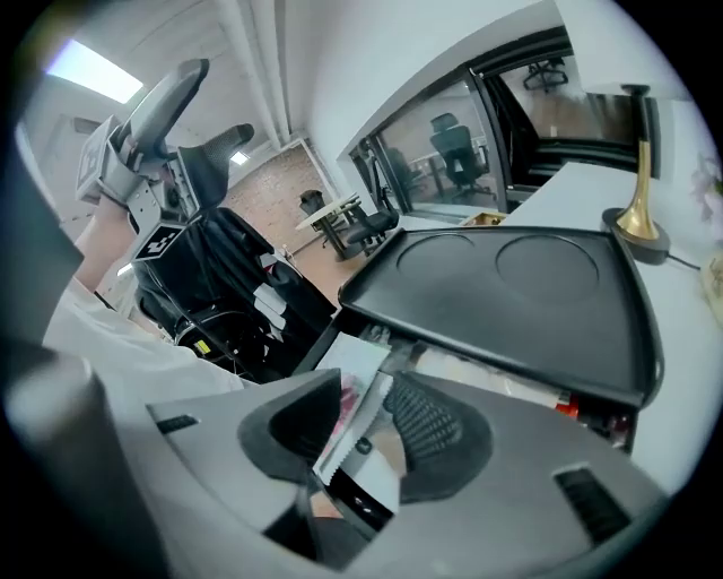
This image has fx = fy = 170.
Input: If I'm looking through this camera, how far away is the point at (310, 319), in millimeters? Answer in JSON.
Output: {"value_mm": 566}
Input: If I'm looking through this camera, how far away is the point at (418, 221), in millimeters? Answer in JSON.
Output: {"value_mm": 2048}
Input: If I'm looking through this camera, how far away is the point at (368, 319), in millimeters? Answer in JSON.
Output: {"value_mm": 156}
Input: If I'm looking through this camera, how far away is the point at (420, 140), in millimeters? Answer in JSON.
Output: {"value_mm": 1295}
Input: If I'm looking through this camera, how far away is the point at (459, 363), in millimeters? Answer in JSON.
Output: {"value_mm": 98}
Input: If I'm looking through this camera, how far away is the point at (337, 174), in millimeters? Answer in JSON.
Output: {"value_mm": 3007}
